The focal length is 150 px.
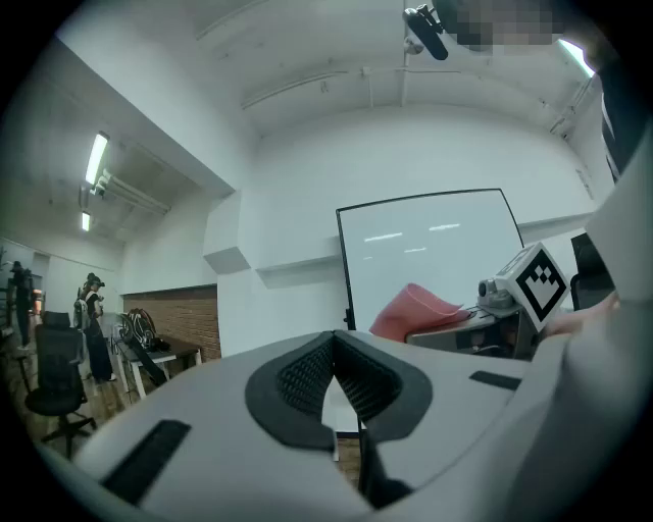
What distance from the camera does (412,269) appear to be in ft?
2.462

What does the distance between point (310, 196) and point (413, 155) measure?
0.946m

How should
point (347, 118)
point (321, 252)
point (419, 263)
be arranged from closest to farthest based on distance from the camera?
point (419, 263)
point (321, 252)
point (347, 118)

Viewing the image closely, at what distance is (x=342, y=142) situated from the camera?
123.3cm

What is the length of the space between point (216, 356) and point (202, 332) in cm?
32.0

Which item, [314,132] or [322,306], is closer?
[322,306]

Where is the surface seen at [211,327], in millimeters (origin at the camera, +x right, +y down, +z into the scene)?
(-1238, 732, 1316)

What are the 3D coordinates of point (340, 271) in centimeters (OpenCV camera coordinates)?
(8.6, 9.6, 113.6)

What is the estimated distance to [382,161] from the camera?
1.100 metres

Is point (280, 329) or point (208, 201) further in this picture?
point (208, 201)

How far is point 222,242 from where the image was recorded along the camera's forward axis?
3.373ft

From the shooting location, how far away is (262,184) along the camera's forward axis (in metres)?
1.311

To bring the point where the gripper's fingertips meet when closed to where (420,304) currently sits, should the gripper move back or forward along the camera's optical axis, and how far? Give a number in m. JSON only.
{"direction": "forward", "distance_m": 0.035}

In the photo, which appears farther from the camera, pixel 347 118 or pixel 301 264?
pixel 347 118

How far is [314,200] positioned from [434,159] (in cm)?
107.6

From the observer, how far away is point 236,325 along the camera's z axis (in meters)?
1.030

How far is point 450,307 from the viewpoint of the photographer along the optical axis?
137mm

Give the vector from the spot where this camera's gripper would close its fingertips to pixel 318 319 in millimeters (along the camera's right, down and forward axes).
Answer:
(-81, 397, 980)

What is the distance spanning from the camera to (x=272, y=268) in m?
1.165

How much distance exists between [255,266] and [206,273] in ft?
2.202

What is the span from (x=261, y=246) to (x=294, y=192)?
0.518 meters

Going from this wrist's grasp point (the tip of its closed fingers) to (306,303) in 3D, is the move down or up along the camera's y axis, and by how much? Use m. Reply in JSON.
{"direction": "down", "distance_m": 0.286}

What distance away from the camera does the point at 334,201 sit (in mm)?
1099

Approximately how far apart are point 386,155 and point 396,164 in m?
0.133

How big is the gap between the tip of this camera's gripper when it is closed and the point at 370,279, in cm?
71.0

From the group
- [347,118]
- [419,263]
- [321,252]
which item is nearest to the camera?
[419,263]

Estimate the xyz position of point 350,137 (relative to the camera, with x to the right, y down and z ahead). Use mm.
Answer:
(207, -1163, 1231)
